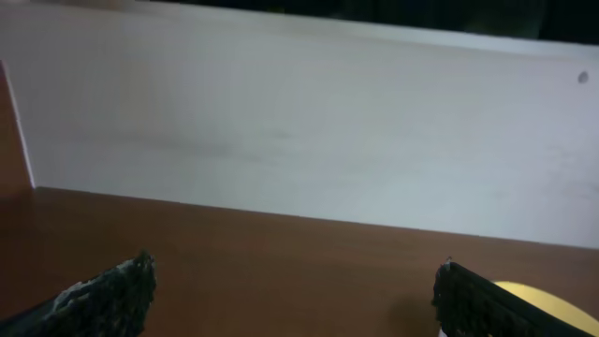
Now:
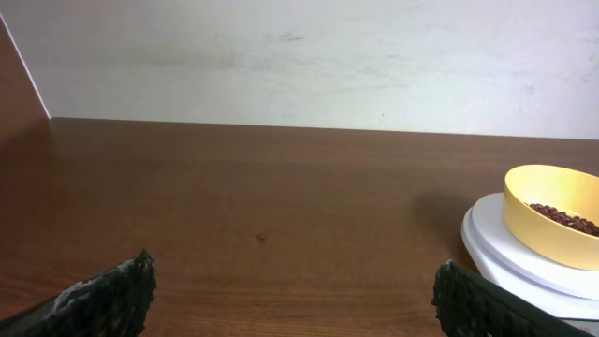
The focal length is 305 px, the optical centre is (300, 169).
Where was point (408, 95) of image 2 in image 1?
[387, 192]
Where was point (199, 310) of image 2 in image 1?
out of view
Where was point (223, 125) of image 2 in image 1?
[208, 207]
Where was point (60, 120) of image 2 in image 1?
[45, 190]
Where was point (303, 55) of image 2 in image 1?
[291, 150]
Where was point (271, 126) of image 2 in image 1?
[256, 212]
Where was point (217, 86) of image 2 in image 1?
[207, 170]
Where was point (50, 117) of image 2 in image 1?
[34, 186]
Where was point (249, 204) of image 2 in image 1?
[224, 301]
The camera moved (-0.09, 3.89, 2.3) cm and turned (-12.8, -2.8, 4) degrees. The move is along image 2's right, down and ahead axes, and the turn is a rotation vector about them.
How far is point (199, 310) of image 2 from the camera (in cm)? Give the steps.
Same point in image 1: out of view, so can't triangulate
Depth by eye ≈ 27.0 cm
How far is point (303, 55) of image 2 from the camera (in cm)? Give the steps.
Same point in image 1: (291, 150)
Lens distortion: small
Without the rotation = (291, 150) rotated by (12.8, 2.8, -4) degrees = (302, 80)
Parallax in y = 80 - 55 = 25 px
Pixels from centre = 80 - 169 = -89 px
Depth = (focal length * move down - pixels from centre * move ahead) / parallax = (305 * 3.89 - (-89) * 2.3) / 25 = (1186.45 - (-204.7)) / 25 = 1391.15 / 25 = 55.6 cm
